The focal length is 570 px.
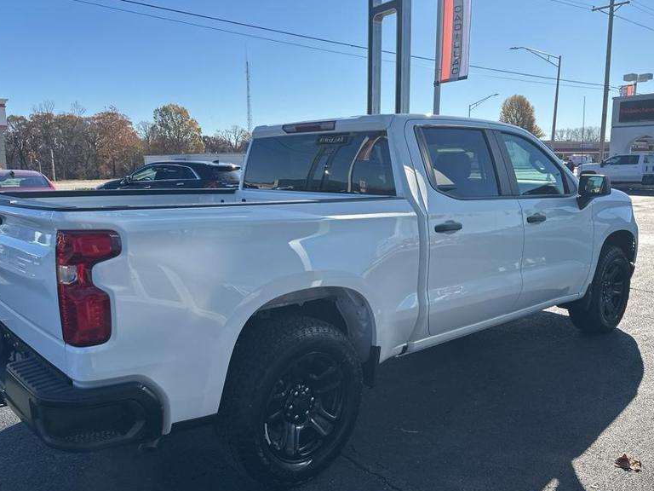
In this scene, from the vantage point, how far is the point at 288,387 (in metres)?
2.95

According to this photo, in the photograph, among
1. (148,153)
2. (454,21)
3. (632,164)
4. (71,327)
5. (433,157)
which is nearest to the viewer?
(71,327)

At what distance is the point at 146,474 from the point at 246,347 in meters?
1.08

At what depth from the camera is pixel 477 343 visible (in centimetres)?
549

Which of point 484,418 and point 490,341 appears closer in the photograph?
point 484,418

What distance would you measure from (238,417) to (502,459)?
1.66m

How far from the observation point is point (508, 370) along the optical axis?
477cm

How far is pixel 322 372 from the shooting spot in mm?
3088

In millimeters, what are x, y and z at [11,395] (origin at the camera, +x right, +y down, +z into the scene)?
(-1417, 675, 2512)

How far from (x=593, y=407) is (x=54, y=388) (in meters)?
3.51

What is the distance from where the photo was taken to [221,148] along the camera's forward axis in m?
72.4

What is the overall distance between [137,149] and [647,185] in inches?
1939

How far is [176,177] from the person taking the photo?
44.4ft

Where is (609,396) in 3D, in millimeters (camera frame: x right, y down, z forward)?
(2072, 1111, 4221)

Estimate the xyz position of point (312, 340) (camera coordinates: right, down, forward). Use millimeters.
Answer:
(-73, 485, 2900)

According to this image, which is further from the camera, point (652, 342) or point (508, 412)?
point (652, 342)

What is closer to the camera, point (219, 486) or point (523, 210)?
point (219, 486)

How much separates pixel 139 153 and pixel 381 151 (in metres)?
61.9

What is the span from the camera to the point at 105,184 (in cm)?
1526

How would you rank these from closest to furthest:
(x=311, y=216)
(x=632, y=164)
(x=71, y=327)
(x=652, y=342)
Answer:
(x=71, y=327) < (x=311, y=216) < (x=652, y=342) < (x=632, y=164)

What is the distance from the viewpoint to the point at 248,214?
2.67 meters

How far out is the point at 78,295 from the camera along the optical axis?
2225 millimetres

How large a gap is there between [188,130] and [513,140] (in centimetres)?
6703
